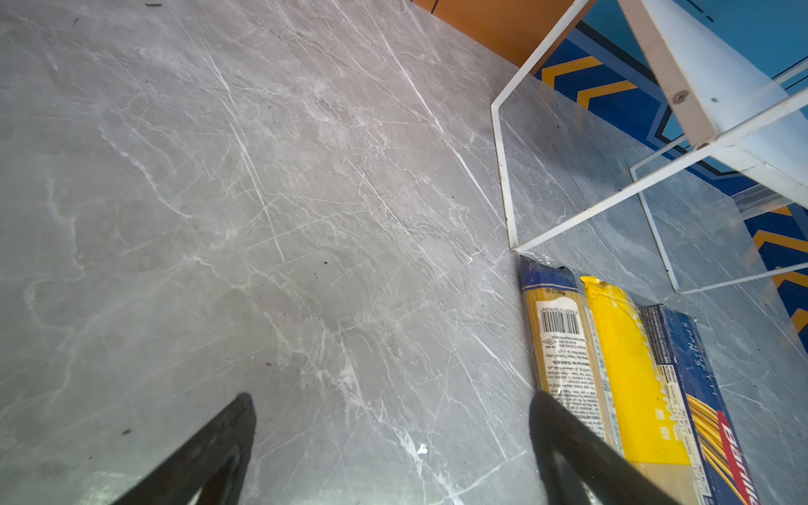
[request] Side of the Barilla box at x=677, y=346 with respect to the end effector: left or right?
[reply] right
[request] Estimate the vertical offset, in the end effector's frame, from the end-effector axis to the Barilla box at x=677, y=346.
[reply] down: 0.125 m
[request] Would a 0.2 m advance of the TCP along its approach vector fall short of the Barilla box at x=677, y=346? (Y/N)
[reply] N
